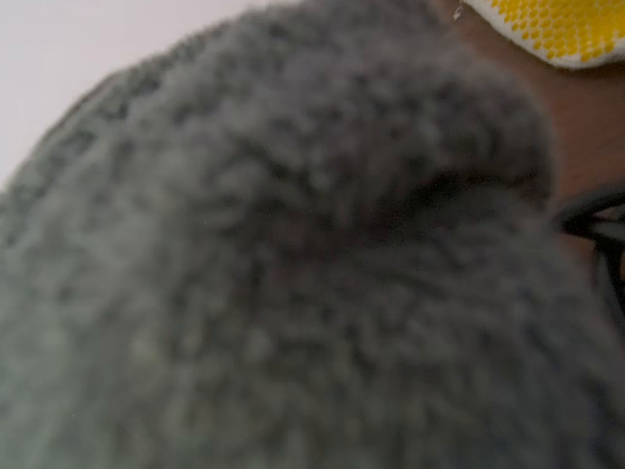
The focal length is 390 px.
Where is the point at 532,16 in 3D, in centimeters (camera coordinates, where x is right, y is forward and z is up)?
(8.9, 18.0, 8.4)

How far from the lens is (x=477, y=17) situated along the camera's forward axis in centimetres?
20.4

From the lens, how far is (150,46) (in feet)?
1.383

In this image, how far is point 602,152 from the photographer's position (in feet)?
0.520

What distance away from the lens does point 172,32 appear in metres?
0.418

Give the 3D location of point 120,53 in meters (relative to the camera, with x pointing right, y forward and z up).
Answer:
(-0.217, 0.423, 0.189)

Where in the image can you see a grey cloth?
(264, 320)

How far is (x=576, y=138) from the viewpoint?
0.166 meters

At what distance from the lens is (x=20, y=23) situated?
0.381 metres

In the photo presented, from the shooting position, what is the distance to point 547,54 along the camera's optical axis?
0.175 metres

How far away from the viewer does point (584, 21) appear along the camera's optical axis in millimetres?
168
